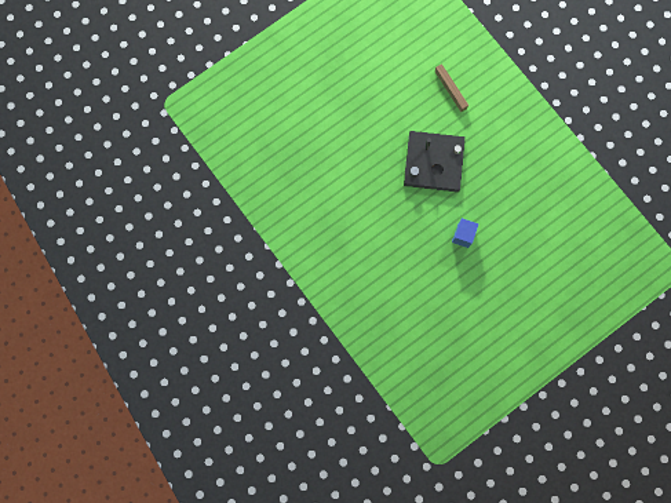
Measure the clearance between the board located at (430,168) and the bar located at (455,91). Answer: About 1.6in
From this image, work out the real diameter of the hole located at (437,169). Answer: About 0.7in
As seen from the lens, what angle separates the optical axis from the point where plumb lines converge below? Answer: About 13 degrees
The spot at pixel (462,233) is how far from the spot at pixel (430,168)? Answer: About 4.2in
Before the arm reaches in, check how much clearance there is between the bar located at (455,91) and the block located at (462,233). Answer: About 6.5in
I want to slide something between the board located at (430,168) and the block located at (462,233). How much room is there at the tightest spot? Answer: About 1.8in
